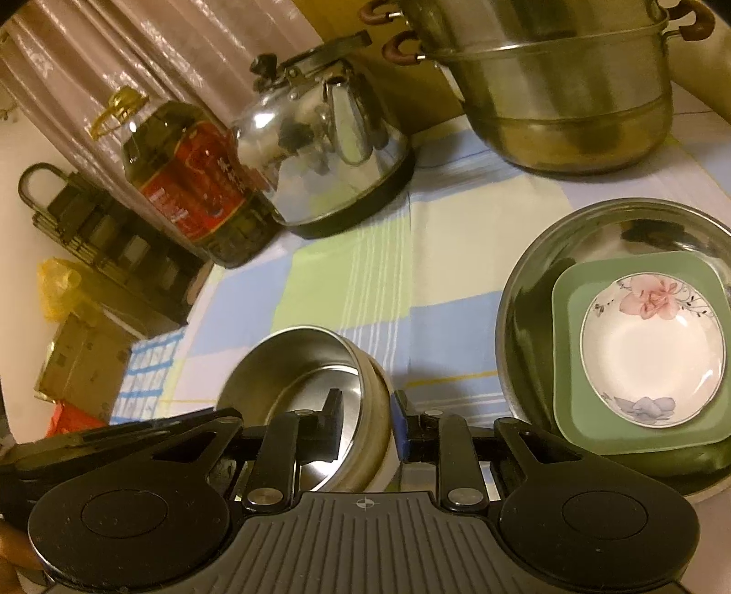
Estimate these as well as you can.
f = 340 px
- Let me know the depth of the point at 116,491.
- 4.8 cm, roughly.
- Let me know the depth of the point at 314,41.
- 100.8 cm, roughly.
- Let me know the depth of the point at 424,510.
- 5.4 cm, roughly.
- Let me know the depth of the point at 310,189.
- 39.6 cm, roughly.
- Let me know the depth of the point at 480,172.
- 35.8 cm, roughly.
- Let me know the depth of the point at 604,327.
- 18.2 cm, roughly.
